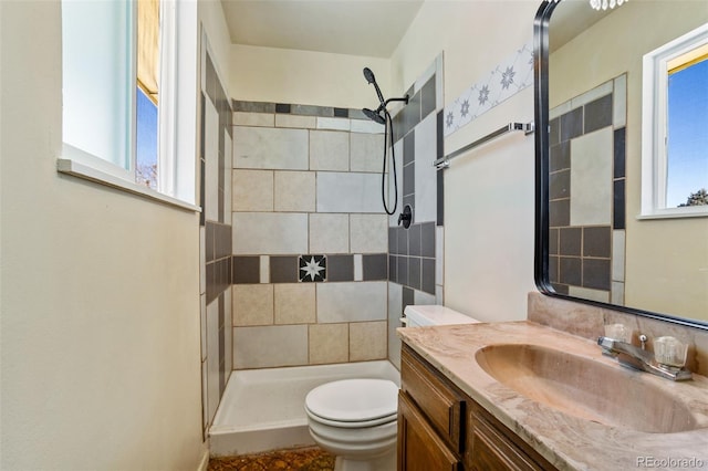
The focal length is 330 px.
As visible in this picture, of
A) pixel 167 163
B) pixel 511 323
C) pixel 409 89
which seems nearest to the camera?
pixel 511 323

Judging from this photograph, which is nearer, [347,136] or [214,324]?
[214,324]

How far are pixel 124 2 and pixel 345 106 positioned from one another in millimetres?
1696

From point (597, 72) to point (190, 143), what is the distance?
147 centimetres

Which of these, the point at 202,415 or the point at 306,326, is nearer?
the point at 202,415

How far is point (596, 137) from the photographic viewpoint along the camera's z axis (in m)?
0.86

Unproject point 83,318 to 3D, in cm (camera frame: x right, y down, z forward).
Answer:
(-55, 17, 67)

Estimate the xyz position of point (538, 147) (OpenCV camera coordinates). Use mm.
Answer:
(587, -280, 1047)

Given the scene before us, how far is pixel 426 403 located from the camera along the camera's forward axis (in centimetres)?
83

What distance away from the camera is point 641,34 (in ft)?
2.52

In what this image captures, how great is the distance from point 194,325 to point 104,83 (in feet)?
3.15

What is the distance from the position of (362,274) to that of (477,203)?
1.32 meters

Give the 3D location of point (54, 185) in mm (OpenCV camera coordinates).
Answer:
(-533, -90, 585)

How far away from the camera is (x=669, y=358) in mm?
631

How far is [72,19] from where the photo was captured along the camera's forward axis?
0.76 metres

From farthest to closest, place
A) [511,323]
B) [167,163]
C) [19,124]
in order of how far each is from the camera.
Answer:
[167,163] > [511,323] > [19,124]

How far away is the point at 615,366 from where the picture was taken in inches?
26.9

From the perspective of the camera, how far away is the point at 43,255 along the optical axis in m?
0.56

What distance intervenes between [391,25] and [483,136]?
4.39 ft

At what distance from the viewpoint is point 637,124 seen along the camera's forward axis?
76 cm

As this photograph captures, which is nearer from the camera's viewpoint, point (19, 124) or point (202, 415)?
point (19, 124)

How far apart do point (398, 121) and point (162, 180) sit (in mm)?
1619

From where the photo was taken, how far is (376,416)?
4.37 feet
